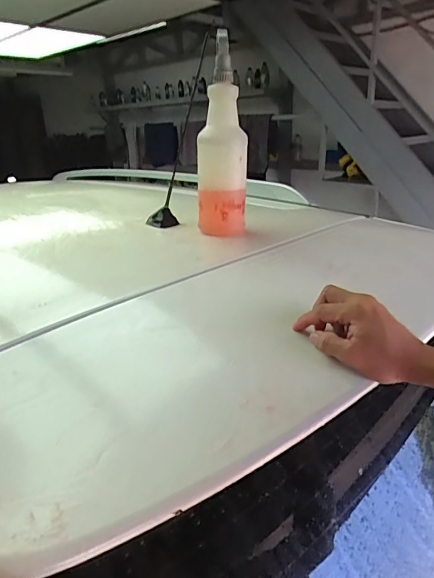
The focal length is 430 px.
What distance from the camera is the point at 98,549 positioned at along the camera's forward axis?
270mm

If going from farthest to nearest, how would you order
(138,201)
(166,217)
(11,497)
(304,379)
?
(138,201), (166,217), (304,379), (11,497)

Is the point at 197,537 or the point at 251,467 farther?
the point at 197,537

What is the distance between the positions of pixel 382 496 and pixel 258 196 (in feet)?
3.109

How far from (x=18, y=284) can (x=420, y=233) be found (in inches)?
45.13

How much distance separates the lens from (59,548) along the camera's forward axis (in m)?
0.268

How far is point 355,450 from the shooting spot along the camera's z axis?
0.469m

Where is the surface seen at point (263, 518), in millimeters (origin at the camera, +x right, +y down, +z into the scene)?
(43, 211, 392)

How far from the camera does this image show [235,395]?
37.9cm

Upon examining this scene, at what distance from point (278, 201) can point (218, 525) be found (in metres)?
0.954

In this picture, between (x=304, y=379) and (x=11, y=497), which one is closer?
(x=11, y=497)

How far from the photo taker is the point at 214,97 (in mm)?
688

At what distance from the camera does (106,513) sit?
0.932ft

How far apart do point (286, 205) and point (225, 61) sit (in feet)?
1.812

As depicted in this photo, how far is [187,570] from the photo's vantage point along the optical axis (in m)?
0.346

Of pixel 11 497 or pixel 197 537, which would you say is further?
pixel 197 537

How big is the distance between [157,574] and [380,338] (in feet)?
0.901

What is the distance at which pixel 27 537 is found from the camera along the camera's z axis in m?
0.273

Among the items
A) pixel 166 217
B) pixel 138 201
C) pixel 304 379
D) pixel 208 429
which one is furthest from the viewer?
pixel 138 201

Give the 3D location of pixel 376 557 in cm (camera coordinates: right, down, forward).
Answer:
(15.3, 25.8, 41.0)

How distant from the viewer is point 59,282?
1.394 m

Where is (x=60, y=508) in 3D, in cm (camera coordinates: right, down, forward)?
(-10.5, 14.7, 28.6)
